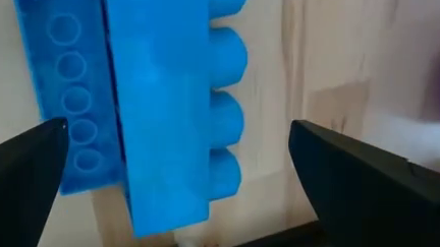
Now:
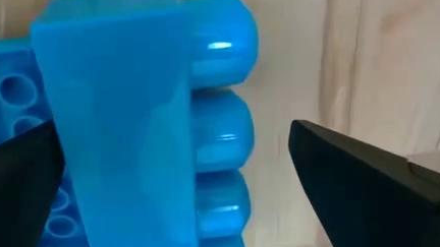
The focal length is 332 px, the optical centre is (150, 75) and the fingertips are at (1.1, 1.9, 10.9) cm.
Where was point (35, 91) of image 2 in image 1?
[79, 30]
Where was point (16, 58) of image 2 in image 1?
out of view
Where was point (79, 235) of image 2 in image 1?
[104, 169]
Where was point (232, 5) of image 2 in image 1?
out of view
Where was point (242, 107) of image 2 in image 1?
[237, 38]
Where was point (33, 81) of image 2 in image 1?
[79, 20]
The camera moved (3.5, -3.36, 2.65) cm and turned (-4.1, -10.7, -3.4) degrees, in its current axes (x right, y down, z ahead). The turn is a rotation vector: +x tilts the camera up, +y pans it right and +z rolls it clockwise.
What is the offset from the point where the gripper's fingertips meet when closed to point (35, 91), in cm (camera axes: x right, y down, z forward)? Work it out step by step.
Match in image 1: (79, 30)
Lens distortion: small
Corrected for the turn = (79, 30) rotated by (4.1, 10.7, 3.4) degrees = (145, 4)
Shift in x = 145 - 35 = 110 px
Pixels from centre = 145 - 150 = -5 px
Depth = (focal length · move right - pixels from centre · move ahead) / shift = (332 · 3.5 - (-5) · 2.65) / 110 = (1162 - (-13.25)) / 110 = 1175.25 / 110 = 10.7 cm
Right of the camera = (x - centre x) · depth / focal length = (35 - 150) · 10.7 / 332 = -3.7 cm
Down from the camera = (y - centre y) · depth / focal length = (91 - 75) · 10.7 / 332 = 0.5 cm
Offset = (right, down, depth) - fingertips = (-3.7, 0.5, 10.7) - (1.1, 1.9, 10.9) = (-4.8, -1.4, -0.2) cm
Is that point where the fingertips would close? maybe
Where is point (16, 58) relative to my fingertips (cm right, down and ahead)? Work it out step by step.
Match in image 1: out of view, so can't triangulate
Depth by eye ≈ 10.3 cm
Right of the camera = (x - centre x) · depth / focal length = (16 - 150) · 10.3 / 332 = -4.2 cm
Down from the camera = (y - centre y) · depth / focal length = (58 - 75) · 10.3 / 332 = -0.5 cm
Offset = (right, down, depth) - fingertips = (-4.2, -0.5, 10.3) - (1.1, 1.9, 10.9) = (-5.3, -2.4, -0.6) cm
Is that point where the fingertips would close? no
